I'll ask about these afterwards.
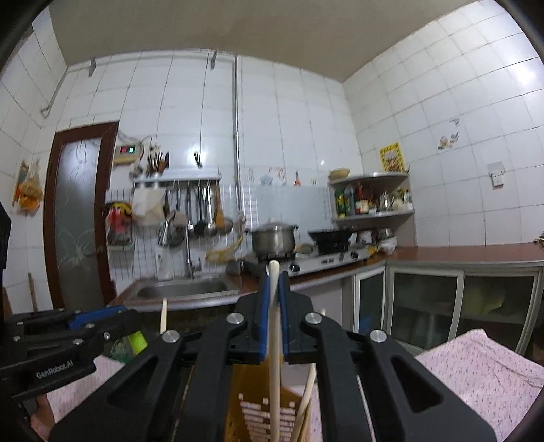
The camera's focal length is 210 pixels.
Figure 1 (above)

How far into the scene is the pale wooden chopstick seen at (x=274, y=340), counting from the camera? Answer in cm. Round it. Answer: 10 cm
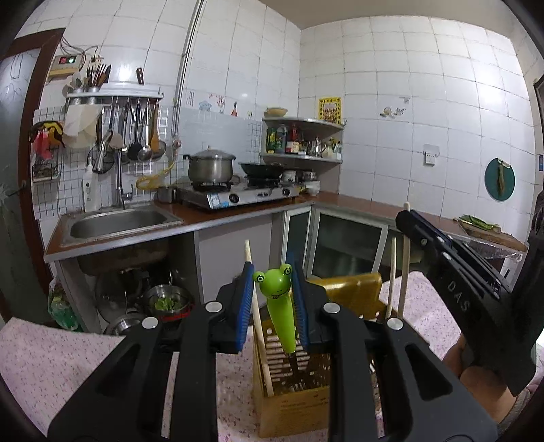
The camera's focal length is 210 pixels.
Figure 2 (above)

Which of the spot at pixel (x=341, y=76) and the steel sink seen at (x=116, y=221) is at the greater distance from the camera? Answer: The spot at pixel (x=341, y=76)
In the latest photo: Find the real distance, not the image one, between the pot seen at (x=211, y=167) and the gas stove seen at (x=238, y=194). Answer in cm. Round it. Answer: 20 cm
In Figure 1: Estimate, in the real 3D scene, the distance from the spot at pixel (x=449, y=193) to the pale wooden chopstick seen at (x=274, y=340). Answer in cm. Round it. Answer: 176 cm
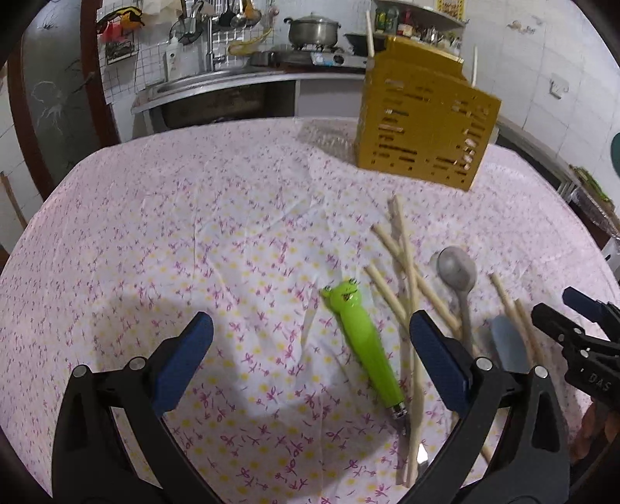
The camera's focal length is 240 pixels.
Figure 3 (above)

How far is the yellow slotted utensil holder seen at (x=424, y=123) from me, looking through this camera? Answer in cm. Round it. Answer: 21 cm
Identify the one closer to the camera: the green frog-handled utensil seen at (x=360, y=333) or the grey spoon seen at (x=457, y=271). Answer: The green frog-handled utensil
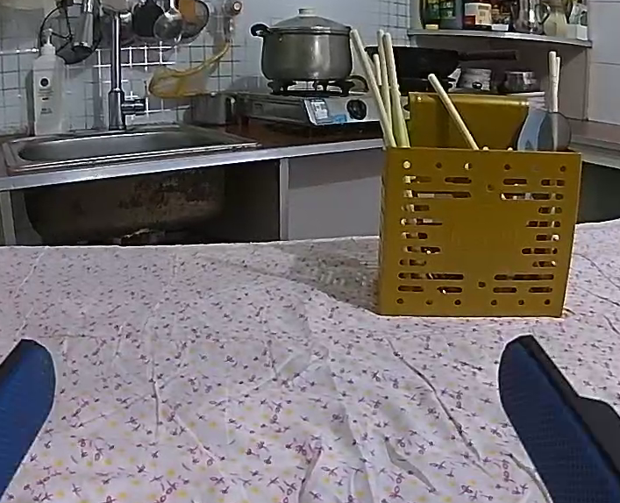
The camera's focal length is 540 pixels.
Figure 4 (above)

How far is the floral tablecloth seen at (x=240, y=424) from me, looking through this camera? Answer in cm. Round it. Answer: 28 cm
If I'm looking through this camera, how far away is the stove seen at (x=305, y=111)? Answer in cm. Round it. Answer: 122 cm
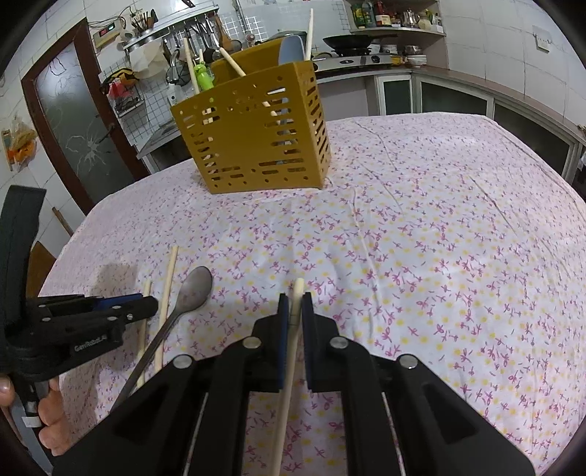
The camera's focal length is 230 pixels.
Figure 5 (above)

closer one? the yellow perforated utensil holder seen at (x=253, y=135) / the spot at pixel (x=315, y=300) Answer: The spot at pixel (x=315, y=300)
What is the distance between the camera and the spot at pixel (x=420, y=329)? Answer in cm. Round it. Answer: 11 cm
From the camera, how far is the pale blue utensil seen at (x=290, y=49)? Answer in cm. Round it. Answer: 17 cm
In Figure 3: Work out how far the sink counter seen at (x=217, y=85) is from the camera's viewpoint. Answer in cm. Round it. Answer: 62 cm
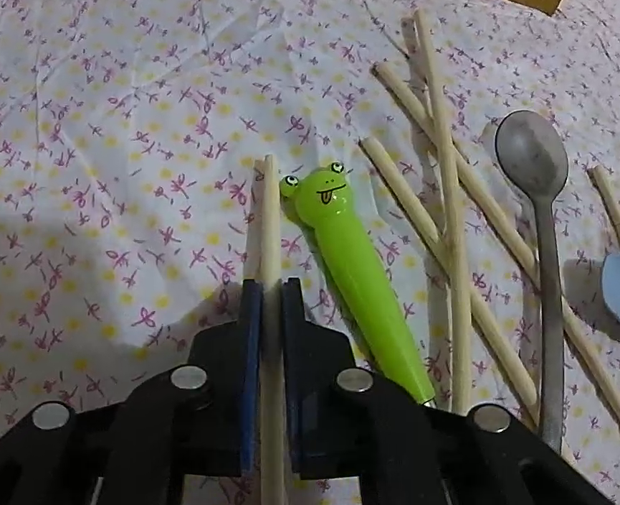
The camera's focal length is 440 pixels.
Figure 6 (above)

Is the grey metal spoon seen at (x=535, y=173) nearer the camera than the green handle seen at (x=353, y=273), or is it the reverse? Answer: The green handle
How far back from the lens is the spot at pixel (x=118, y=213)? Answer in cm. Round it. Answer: 13 cm
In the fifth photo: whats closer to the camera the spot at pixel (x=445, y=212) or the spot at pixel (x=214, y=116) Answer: The spot at pixel (x=445, y=212)
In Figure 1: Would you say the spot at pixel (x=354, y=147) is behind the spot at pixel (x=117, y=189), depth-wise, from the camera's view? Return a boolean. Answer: True
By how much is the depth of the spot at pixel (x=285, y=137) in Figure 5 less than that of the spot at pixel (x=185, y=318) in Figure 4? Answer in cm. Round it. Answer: 19 cm
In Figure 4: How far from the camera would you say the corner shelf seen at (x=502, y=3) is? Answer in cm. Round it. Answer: 190 cm
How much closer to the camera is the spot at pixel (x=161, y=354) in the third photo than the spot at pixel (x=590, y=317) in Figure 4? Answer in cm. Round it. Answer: 33 cm
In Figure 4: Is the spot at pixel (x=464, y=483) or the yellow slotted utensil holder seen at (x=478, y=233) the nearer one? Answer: The spot at pixel (x=464, y=483)
